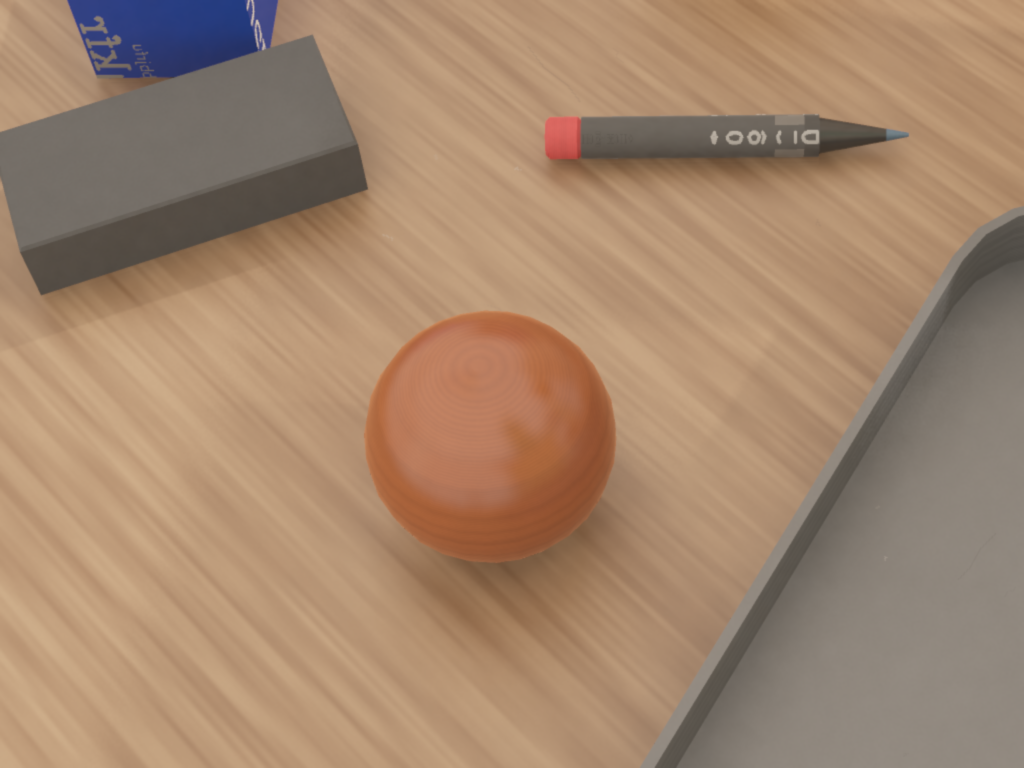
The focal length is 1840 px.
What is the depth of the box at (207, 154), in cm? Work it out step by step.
Real size ≈ 9.0 cm
Opposite edges: (11, 216), (344, 112)
Size in the image = √((344 - 11)² + (216 - 112)²) = 349 px
Distance = focal length · real size / size in the image = 1840 · 9.0 / 349 = 47.4 cm
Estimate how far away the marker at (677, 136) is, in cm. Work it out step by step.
Real size ≈ 9.5 cm
Opposite edges: (545, 138), (908, 134)
Size in the image = √((908 - 545)² + (138 - 134)²) = 363 px
Distance = focal length · real size / size in the image = 1840 · 9.5 / 363 = 48.2 cm
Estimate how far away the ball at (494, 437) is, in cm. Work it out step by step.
Real size ≈ 5.5 cm
Opposite edges: (364, 437), (615, 437)
Size in the image = 615 - 364 = 251 px
Distance = focal length · real size / size in the image = 1840 · 5.5 / 251 = 40.3 cm
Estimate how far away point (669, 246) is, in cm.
47.8
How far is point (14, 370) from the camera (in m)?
0.472
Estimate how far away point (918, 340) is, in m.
0.434
